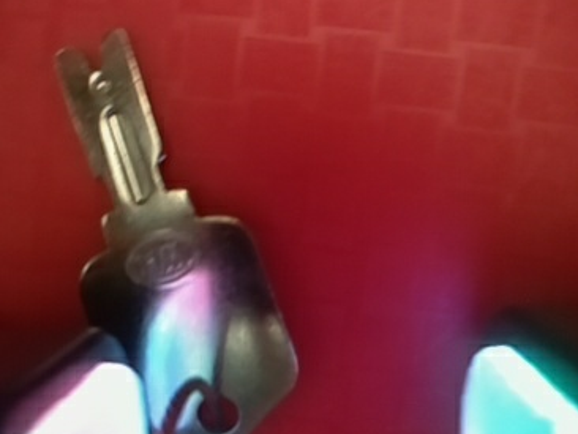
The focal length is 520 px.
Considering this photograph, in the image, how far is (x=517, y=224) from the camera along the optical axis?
0.08 meters

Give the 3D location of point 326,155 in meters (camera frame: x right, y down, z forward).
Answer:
(0.006, -0.010, 0.081)

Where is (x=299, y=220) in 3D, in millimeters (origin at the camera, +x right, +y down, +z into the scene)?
(2, 1, 82)

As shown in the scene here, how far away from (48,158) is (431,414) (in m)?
0.07

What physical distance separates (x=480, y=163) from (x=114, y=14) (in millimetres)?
62

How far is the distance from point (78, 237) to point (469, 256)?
0.06m

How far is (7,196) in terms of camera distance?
0.278ft

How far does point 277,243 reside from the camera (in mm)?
82

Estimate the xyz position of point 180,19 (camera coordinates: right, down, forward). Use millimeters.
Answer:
(-17, -31, 79)

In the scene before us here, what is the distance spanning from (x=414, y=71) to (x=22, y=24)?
0.06m

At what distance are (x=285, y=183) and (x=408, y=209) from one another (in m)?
0.02

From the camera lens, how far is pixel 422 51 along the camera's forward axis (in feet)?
0.26

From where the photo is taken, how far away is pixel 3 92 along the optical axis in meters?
0.08

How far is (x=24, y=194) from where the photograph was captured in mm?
85

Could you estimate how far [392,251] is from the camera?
0.274 ft

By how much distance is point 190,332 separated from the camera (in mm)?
77

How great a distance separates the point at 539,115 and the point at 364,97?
0.089 ft

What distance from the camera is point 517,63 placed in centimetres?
7.8
